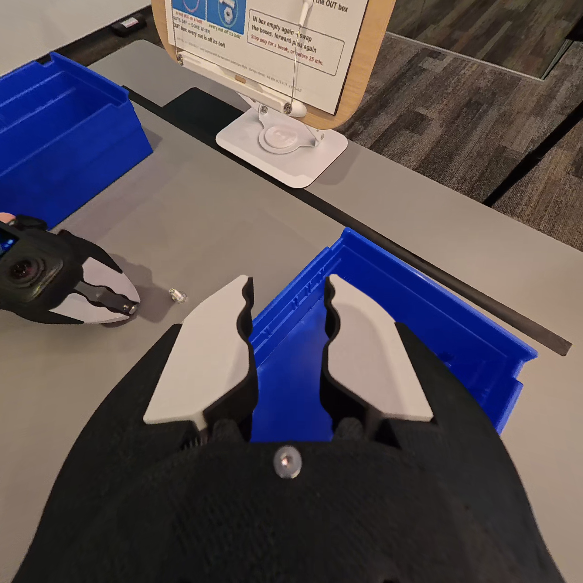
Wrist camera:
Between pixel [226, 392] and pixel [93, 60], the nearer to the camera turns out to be pixel [226, 392].
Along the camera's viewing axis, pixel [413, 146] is 59.0 in out.
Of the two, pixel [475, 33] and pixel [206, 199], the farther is pixel [475, 33].
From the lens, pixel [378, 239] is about 15.3 in away.
